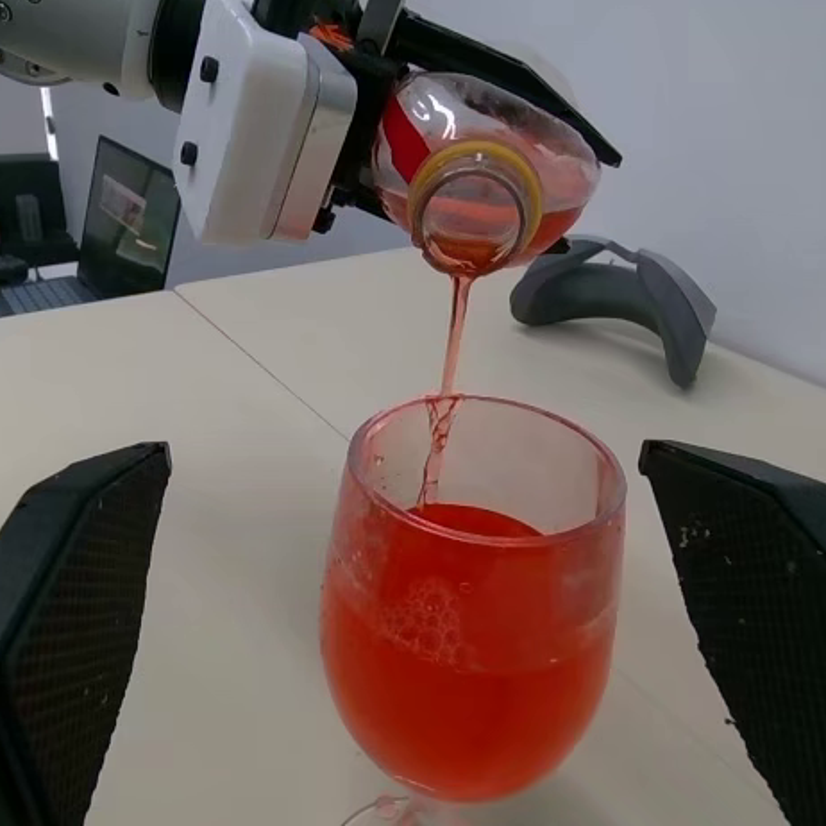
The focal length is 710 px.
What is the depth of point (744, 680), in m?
0.077
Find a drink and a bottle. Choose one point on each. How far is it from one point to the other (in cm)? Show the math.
Drink: at (465, 692), depth ≈ 14.2 cm
Bottle: at (485, 177), depth ≈ 16.3 cm
Difference across the image ≈ 11.2 cm
Depth difference = 16.3 - 14.2 = 2.1 cm
Straight-line distance = sqrt(difference across the image^2 + depth difference^2) = sqrt(11.2^2 + 2.1^2) = 11.4 cm
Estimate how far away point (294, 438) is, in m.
0.466
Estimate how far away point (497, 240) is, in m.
0.171
